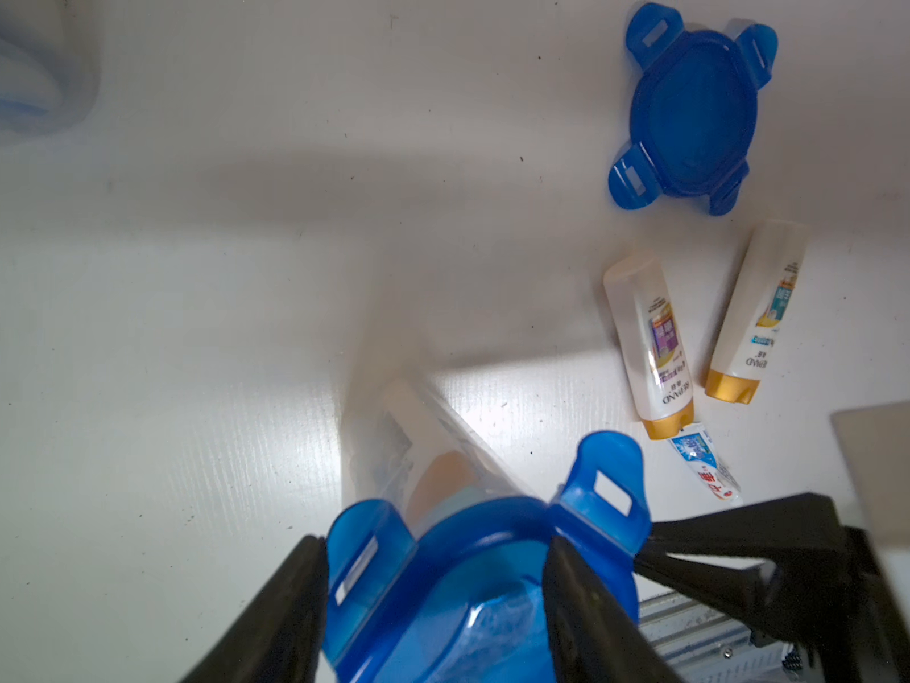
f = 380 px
<question>Please state the horizontal and vertical adjustment that aligns the gripper's axis with the loose blue lid at column 689, row 112.</question>
<answer>Jog 0.152 meters right and 0.099 meters up.</answer>
<question>distance left right from fingers to the toothpaste tube at column 703, row 467?</question>
<answer>0.204 meters right or so.</answer>
<question>Tell me the distance between the camera and the toothpaste tube at column 703, row 467.</question>
<answer>I'd say 0.290 meters.</answer>
